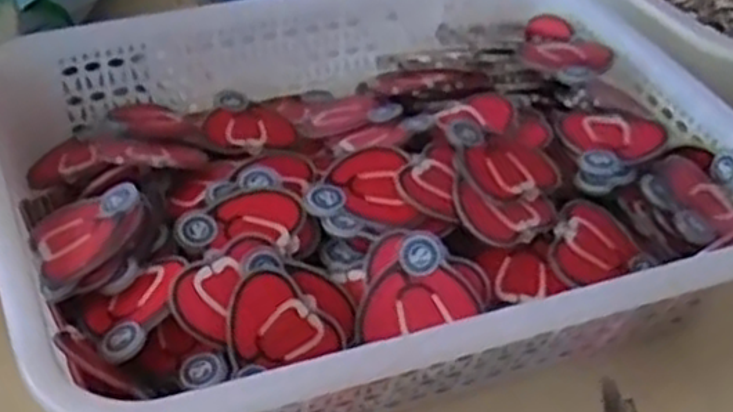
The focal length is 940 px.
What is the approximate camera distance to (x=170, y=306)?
0.363 meters

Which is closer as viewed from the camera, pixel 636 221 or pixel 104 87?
pixel 636 221

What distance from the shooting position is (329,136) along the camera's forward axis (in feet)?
1.603

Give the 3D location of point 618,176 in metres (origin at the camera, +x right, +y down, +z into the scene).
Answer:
(0.117, -0.013, 0.451)

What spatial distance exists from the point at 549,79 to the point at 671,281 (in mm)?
160

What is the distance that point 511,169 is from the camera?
0.437m

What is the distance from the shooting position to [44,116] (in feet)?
1.620

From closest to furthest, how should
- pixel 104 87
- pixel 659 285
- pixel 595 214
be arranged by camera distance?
pixel 659 285, pixel 595 214, pixel 104 87

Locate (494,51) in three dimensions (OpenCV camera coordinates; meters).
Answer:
(0.070, -0.084, 0.533)

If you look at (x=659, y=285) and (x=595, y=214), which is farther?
(x=595, y=214)

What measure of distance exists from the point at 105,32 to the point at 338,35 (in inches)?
5.30

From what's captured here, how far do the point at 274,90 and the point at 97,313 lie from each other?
8.78 inches

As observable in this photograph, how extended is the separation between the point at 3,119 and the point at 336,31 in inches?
7.67

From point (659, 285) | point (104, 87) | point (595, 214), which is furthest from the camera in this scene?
point (104, 87)

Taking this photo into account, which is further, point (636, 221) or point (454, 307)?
point (636, 221)

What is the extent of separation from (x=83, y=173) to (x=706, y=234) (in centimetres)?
29.7

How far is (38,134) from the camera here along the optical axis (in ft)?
1.620

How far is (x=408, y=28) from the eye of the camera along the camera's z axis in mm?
575

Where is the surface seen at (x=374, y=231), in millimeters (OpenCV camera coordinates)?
(3, 11, 403)

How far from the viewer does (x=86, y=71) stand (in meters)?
0.499

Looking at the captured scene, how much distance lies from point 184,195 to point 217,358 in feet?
0.341

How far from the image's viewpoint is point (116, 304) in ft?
1.235

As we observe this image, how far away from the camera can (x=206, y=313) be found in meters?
0.366
